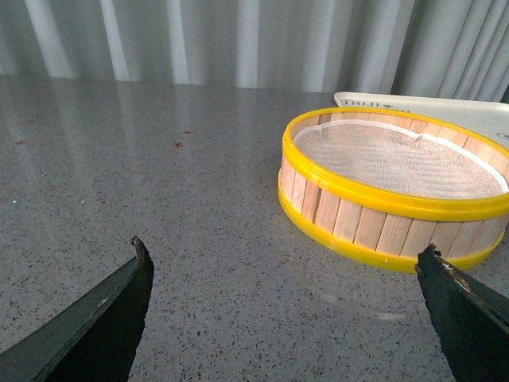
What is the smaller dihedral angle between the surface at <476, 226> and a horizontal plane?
90°
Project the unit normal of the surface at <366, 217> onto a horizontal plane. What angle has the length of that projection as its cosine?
2°
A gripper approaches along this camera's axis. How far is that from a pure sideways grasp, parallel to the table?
31°
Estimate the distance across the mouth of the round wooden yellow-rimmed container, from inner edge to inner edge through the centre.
21.2 centimetres
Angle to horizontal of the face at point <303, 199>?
89°
